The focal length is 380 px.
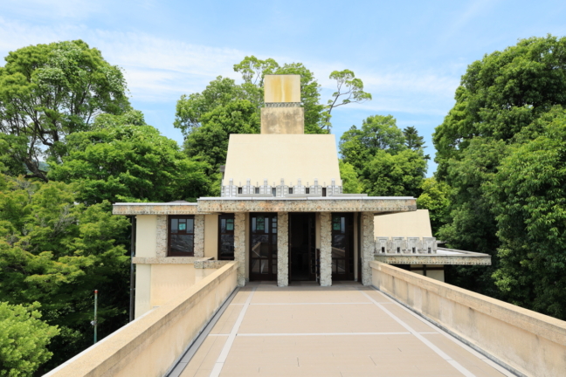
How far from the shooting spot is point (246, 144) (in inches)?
818

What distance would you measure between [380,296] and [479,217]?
48.6 feet

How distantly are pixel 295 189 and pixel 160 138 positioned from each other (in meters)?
15.7

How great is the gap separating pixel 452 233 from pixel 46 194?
24121mm

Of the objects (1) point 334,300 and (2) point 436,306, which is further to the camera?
(1) point 334,300

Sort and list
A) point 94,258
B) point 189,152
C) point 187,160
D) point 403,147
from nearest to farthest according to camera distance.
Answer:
point 94,258 → point 187,160 → point 189,152 → point 403,147

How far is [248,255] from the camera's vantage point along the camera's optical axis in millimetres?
14859

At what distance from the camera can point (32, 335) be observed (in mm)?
13070

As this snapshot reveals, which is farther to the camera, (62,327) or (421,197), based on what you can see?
(421,197)

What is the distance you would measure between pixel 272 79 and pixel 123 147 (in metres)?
11.2

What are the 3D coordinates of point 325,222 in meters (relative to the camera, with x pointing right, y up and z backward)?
(1.59, -1.27, -14.39)

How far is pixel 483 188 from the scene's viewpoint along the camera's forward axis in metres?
19.6

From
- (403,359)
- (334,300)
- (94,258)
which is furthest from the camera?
(94,258)

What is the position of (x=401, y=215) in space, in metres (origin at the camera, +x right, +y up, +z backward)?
(7.12, -1.65, -23.00)

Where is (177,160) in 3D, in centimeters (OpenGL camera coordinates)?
(-801, 216, -2909)

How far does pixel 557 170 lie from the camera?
551 inches

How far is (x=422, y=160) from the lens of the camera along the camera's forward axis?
137 feet

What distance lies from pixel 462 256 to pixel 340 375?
13697mm

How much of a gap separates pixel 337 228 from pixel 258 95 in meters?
30.9

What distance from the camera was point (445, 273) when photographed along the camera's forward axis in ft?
81.6

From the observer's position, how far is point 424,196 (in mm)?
37656

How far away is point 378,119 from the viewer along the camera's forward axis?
169 ft

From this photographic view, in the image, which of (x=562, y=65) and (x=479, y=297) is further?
(x=562, y=65)
